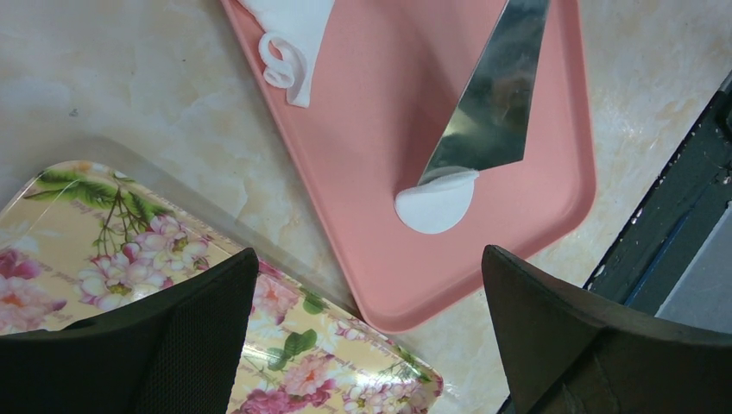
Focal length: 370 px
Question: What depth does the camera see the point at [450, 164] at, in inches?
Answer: Its depth is about 9 inches.

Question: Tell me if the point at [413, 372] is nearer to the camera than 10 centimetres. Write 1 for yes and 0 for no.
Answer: 0

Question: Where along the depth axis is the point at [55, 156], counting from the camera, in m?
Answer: The point at [55, 156] sits about 0.18 metres away.

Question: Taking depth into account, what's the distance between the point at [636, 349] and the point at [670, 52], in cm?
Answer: approx 37 centimetres

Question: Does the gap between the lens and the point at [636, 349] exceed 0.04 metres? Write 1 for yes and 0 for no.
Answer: 1

